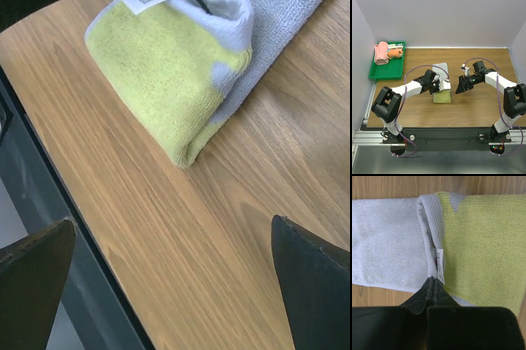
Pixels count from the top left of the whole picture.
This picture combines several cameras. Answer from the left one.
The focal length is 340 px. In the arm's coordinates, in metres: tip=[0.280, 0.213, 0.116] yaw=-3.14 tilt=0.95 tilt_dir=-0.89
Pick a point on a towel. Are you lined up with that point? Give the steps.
Towel: at (165, 59)
Where the gripper would land if lowered straight down: (270, 191)
Gap right in the picture: about -0.062 m
Gap up in the picture: about 0.084 m
Picture right, in the arm's axes = (cos(yaw), sin(yaw)) = (cos(-3.14), sin(-3.14)) = (-1.000, -0.002)
Picture up, in the arm's axes = (-sin(yaw), cos(yaw)) = (0.002, -1.000)
Move = gap right * picture right + gap up * picture up = -0.062 * (-1.000, -0.002) + 0.084 * (0.002, -1.000) = (0.062, -0.084) m
Target = tip + move = (0.280, 0.213) + (0.062, -0.084) = (0.342, 0.129) m
Distance to move = sqrt(0.062^2 + (-0.084)^2) = 0.104 m
Lined up (within 0.02 m)? 0.104 >= 0.02, so no
